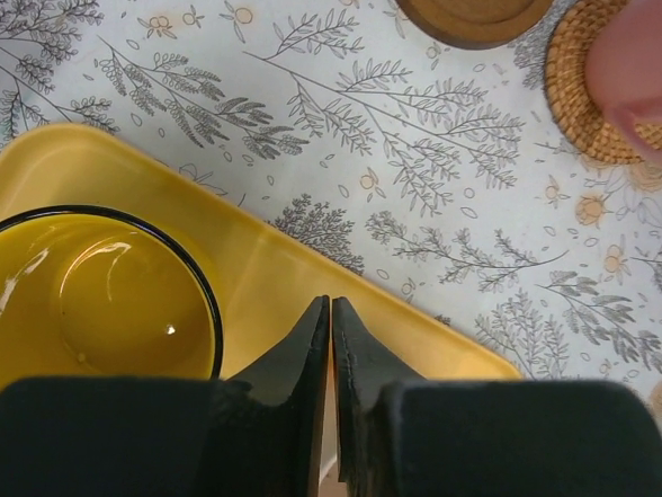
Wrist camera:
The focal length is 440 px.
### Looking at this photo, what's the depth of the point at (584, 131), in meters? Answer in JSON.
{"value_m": 0.264}

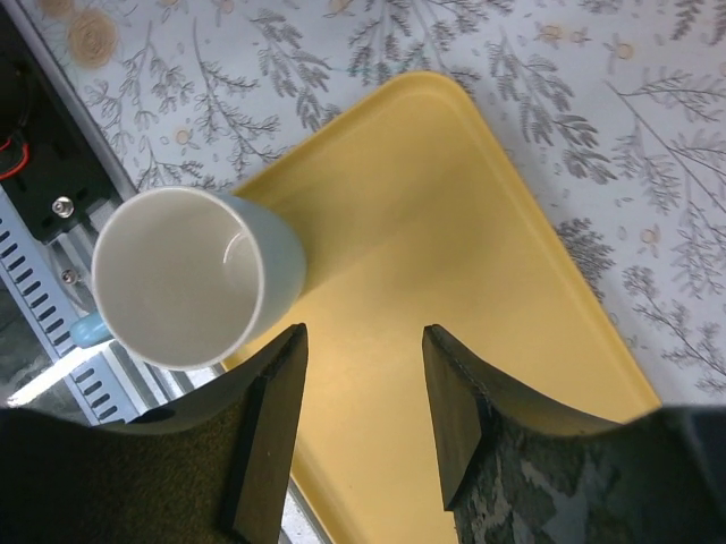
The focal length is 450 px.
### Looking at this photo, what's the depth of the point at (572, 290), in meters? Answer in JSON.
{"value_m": 0.263}

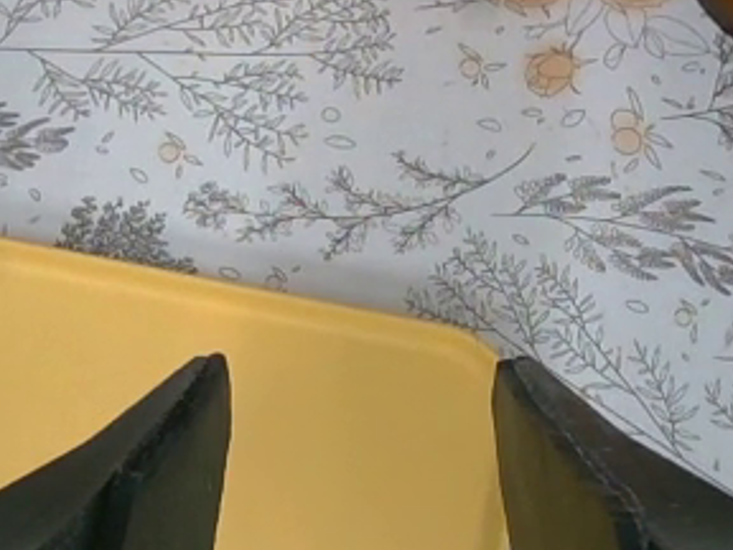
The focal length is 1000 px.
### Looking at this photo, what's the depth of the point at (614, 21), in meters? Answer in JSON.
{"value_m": 0.373}

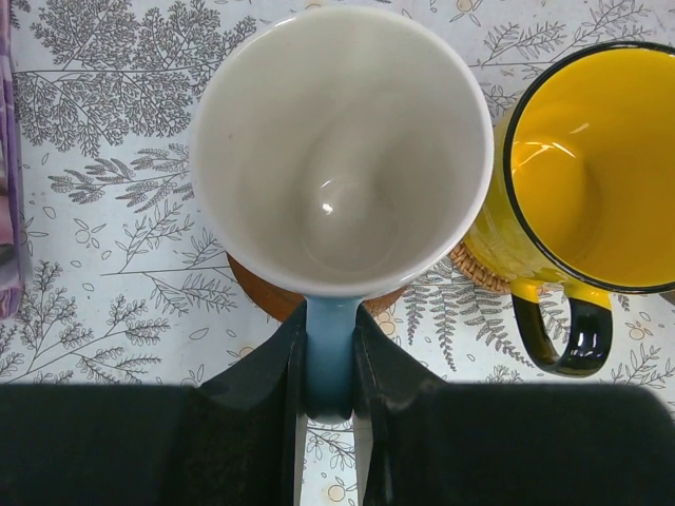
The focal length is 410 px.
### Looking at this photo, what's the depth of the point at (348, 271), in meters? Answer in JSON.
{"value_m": 0.169}

